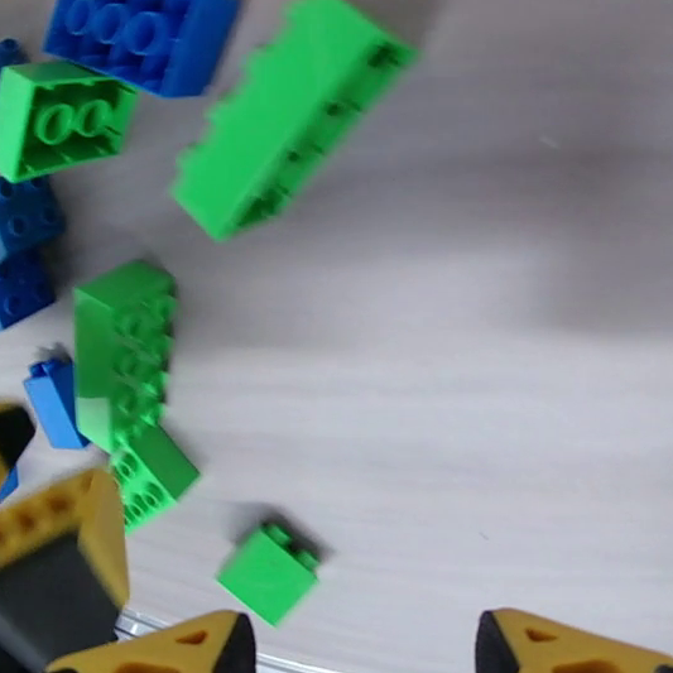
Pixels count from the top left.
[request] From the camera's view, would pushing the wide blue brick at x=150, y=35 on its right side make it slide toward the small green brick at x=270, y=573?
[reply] No.
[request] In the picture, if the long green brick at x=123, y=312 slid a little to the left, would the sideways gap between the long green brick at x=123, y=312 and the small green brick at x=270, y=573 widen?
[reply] Yes.
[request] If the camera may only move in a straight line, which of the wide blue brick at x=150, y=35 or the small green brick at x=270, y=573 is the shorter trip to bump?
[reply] The wide blue brick.
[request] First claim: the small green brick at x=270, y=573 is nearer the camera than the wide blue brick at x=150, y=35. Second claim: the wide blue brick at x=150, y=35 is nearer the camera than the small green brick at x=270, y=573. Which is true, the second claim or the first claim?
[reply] The second claim.
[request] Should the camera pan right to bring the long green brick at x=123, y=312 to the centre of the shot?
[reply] No.
